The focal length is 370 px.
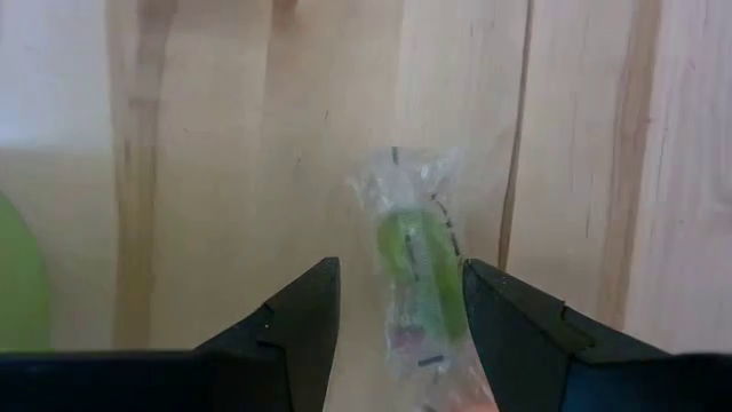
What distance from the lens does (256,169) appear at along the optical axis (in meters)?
0.12

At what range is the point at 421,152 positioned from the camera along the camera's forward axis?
0.404 feet

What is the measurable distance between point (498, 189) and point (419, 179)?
0.088 feet

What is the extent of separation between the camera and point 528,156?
4.88 inches

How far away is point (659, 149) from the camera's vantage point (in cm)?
12.5

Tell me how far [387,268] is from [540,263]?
0.05 meters

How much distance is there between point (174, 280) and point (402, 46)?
0.358 feet

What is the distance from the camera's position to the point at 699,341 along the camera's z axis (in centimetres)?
12.7

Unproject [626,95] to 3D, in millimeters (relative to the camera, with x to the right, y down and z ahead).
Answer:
(87, -39, 124)

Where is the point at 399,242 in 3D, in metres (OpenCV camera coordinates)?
(0.010, 0.011, 0.124)

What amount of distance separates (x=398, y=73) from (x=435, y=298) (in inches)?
2.97

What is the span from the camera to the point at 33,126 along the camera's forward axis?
0.12m

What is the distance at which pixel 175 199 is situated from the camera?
0.402 ft

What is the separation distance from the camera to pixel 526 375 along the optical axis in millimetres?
72

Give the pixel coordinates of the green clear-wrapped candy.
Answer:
(414, 266)
